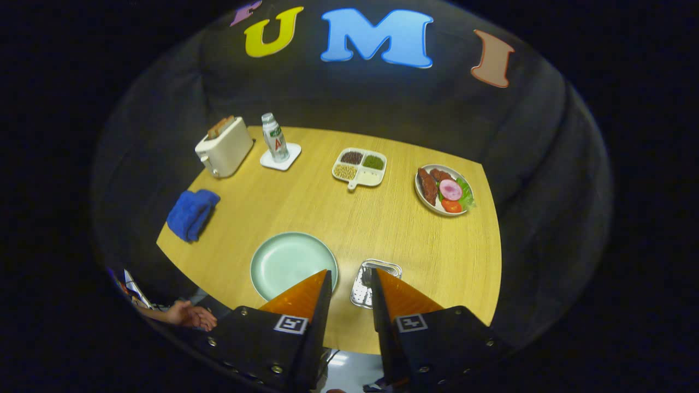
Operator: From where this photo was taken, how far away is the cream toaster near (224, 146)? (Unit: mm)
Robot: 461mm
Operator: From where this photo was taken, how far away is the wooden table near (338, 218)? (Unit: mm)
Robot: 452mm
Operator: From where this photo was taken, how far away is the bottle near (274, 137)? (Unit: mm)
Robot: 489mm
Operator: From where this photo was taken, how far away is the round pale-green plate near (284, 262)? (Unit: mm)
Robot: 364mm
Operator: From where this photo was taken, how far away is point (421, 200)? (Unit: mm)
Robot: 475mm
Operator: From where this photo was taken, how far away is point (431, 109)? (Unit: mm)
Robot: 478mm
